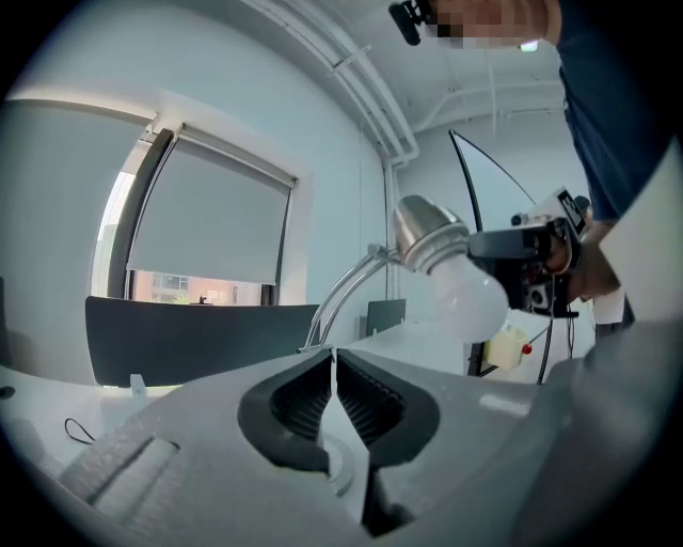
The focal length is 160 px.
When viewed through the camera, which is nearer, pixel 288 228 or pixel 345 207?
pixel 288 228

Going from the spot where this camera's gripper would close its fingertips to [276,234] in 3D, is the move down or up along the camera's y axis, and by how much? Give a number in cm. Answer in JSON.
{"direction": "up", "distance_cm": 27.2}

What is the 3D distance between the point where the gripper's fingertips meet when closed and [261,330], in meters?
0.512

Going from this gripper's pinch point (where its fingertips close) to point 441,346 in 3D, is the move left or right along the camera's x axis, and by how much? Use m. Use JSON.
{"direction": "right", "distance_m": 0.600}

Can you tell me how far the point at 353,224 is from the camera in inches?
45.80

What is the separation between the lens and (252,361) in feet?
1.545

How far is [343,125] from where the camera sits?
117.8 centimetres

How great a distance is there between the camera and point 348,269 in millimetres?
1069

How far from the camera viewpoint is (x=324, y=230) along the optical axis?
2.974 feet

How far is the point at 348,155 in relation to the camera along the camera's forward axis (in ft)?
3.894

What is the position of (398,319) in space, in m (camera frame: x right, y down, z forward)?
(0.559, 0.461, 1.463)

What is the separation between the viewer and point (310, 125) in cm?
84.9

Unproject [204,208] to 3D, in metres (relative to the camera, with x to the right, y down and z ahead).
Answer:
(-0.609, -0.283, 0.569)

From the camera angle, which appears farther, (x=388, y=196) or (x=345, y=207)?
(x=388, y=196)

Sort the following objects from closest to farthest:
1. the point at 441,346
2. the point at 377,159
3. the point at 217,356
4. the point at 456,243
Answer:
the point at 456,243 < the point at 217,356 < the point at 441,346 < the point at 377,159

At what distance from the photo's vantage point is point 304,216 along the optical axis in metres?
0.848

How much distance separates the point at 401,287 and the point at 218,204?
1696 millimetres

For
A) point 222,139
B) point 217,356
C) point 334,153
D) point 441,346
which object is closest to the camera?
point 217,356

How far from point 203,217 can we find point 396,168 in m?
2.219

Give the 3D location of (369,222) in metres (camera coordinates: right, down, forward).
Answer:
(0.260, -0.436, 1.378)

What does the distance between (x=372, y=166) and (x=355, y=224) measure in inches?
36.15

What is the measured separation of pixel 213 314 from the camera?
0.398 metres

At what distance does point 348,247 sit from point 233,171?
2.687 feet

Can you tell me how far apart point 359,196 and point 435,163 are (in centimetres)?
141.8

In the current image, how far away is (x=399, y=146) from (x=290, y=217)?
5.550ft

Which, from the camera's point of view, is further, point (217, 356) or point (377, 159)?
point (377, 159)

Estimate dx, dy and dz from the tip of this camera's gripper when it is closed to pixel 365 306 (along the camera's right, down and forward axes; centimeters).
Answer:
(19.2, 21.8, 114.6)
